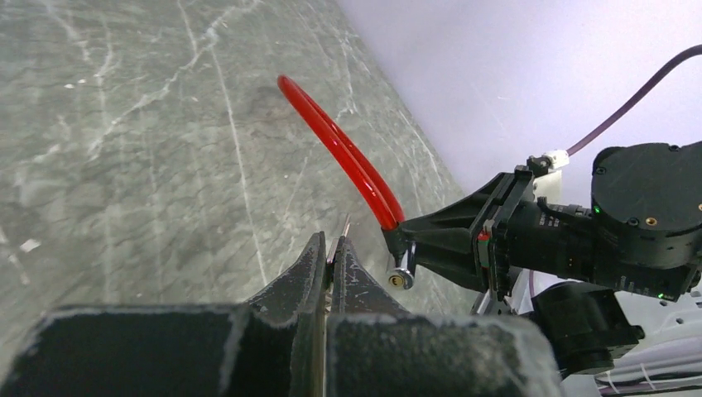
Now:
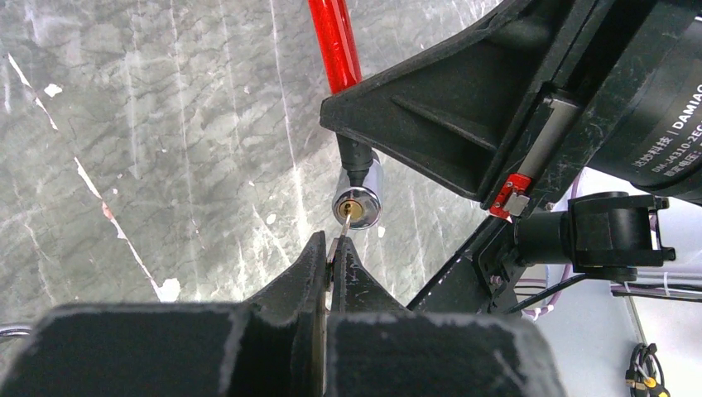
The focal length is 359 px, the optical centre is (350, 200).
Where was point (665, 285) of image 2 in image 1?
[647, 378]
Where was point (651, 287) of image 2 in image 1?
[636, 383]
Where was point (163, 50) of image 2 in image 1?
[142, 201]
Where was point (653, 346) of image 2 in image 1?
out of view
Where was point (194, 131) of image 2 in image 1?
[169, 273]
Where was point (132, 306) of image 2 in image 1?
on the gripper
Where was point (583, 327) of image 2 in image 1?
out of view
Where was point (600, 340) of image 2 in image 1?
out of view
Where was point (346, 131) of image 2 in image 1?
moved
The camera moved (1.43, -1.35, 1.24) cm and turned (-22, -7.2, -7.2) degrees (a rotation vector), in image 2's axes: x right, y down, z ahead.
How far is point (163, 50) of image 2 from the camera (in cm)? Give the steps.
Match in image 1: (142, 201)
Lens distortion: small
With the camera's turn undone = (142, 201) rotated by (22, 7.2, 7.2) degrees = (194, 36)
Parallax in x = 194 − 163 = 31 px
Pixels from centre = 194 − 350 = -156 px
Depth = (focal length × move right − pixels from centre × move ahead) / parallax = (359 × 1.43 − (-156) × 1.24) / 31 = (513.37 − (-193.44)) / 31 = 706.81 / 31 = 22.8 cm
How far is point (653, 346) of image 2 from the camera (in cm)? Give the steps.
Match in image 1: out of view, so can't triangulate
Depth by eye ≈ 69.2 cm
